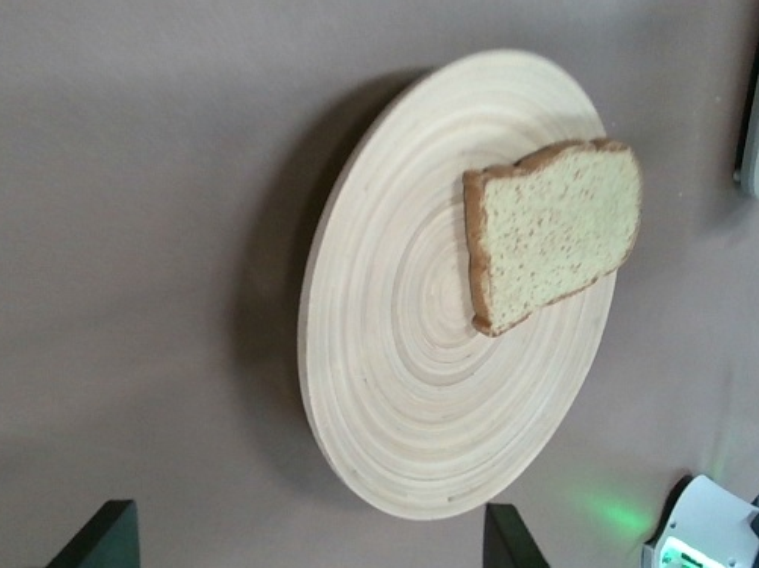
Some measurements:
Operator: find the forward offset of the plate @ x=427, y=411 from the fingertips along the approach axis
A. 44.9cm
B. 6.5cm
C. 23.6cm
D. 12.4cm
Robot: C. 23.6cm
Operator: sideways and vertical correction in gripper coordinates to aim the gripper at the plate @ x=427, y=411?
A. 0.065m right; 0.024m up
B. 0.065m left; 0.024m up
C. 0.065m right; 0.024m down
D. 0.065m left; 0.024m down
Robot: C. 0.065m right; 0.024m down
